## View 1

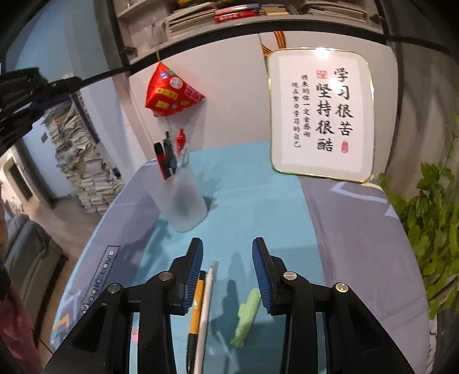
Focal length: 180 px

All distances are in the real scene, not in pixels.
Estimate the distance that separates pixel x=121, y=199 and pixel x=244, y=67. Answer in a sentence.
Pixel x=244, y=67 lies at a distance from pixel x=121, y=199 of about 53.6 cm.
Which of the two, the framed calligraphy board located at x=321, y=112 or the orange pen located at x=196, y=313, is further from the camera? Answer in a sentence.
In terms of distance to the camera, between the framed calligraphy board located at x=321, y=112 and the orange pen located at x=196, y=313 the larger belongs to the framed calligraphy board.
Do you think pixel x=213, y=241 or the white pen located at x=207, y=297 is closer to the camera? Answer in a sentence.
Of pixel x=213, y=241 and the white pen located at x=207, y=297, the lower depth value goes to the white pen located at x=207, y=297.
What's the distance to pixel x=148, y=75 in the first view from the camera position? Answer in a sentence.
The estimated depth of pixel x=148, y=75 in the first view from the camera is 50.1 cm.
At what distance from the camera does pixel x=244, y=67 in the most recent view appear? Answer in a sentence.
Pixel x=244, y=67 in the most recent view lies at roughly 46.1 cm from the camera.
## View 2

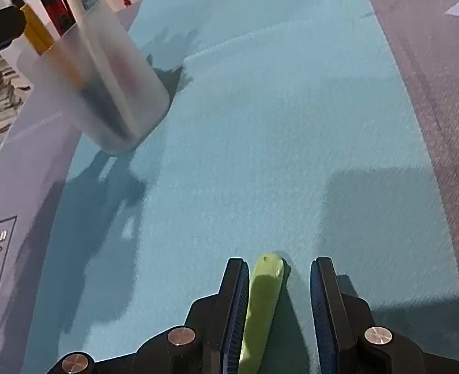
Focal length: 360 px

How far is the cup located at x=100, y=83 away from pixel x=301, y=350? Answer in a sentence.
The estimated distance from pixel x=301, y=350 to the cup located at x=100, y=83 is 18.5 cm.
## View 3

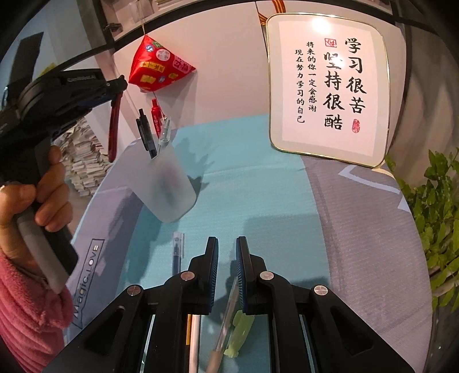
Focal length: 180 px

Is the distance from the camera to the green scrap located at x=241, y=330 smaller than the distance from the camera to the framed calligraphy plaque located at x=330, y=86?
yes
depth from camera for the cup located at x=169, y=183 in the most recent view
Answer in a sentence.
The range from the camera to the cup located at x=169, y=183 in the most recent view is 19.4 cm.
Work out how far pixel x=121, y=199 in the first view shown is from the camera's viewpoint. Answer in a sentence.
Measured from the camera, pixel x=121, y=199 in the first view shown is 38.1 cm away.
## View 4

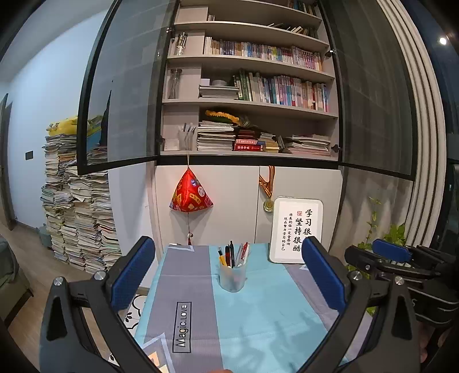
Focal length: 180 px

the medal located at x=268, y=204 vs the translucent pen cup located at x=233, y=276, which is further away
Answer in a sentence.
Comparing the translucent pen cup located at x=233, y=276 and the medal located at x=268, y=204, the more distant object is the medal.
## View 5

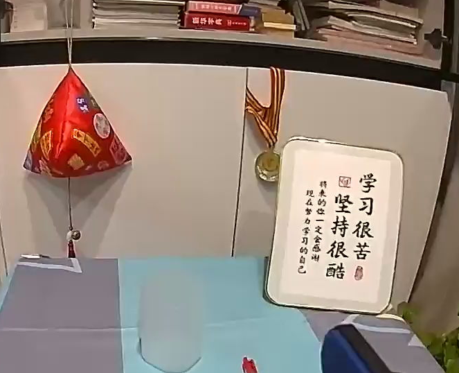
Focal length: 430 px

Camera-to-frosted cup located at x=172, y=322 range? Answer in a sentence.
The estimated depth of the frosted cup located at x=172, y=322 from the camera is 42.5 cm.
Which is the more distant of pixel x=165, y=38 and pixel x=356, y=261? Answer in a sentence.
Of pixel x=165, y=38 and pixel x=356, y=261, the camera is farther from pixel x=165, y=38.
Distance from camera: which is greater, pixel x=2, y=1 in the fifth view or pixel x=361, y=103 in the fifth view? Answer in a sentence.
Between pixel x=2, y=1 in the fifth view and pixel x=361, y=103 in the fifth view, the object deeper in the scene is pixel x=361, y=103 in the fifth view.
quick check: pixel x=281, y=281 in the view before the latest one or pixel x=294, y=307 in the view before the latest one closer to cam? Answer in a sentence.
Pixel x=281, y=281 in the view before the latest one and pixel x=294, y=307 in the view before the latest one differ in depth, and the closer of them is pixel x=294, y=307 in the view before the latest one.
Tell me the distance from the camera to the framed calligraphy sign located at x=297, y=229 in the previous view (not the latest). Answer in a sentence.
The distance between the camera and the framed calligraphy sign located at x=297, y=229 in the previous view (not the latest) comes out to 59.0 cm.
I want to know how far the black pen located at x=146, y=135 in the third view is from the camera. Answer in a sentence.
The black pen located at x=146, y=135 in the third view appears at a camera distance of 19.4 cm.
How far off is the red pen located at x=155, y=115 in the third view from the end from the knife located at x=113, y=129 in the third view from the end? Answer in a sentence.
The segment joining the knife located at x=113, y=129 in the third view from the end and the red pen located at x=155, y=115 in the third view from the end has a length of 5.6 cm.
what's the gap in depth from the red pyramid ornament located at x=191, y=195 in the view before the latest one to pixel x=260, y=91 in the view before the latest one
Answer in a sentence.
The depth of pixel x=260, y=91 in the view before the latest one exceeds that of the red pyramid ornament located at x=191, y=195 in the view before the latest one by 20.2 cm.
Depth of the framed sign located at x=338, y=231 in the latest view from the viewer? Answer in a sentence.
The camera sees the framed sign located at x=338, y=231 in the latest view at a depth of 60.5 cm.
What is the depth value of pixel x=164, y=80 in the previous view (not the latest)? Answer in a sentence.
Along the camera's viewing axis, pixel x=164, y=80 in the previous view (not the latest) is 74.9 cm out.
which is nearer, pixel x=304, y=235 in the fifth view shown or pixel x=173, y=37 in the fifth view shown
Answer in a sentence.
Depth-wise, of pixel x=304, y=235 in the fifth view shown and pixel x=173, y=37 in the fifth view shown, the nearer is pixel x=304, y=235 in the fifth view shown.
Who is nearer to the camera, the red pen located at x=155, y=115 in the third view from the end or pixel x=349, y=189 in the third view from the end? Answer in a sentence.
Between the red pen located at x=155, y=115 in the third view from the end and pixel x=349, y=189 in the third view from the end, the one that comes first in depth is the red pen located at x=155, y=115 in the third view from the end.
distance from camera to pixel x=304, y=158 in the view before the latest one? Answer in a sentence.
The depth of pixel x=304, y=158 in the view before the latest one is 89.1 cm.
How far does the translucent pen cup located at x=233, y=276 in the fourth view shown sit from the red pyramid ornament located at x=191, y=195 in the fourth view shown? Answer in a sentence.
The segment joining the red pyramid ornament located at x=191, y=195 in the fourth view shown and the translucent pen cup located at x=233, y=276 in the fourth view shown has a length of 39.6 cm.
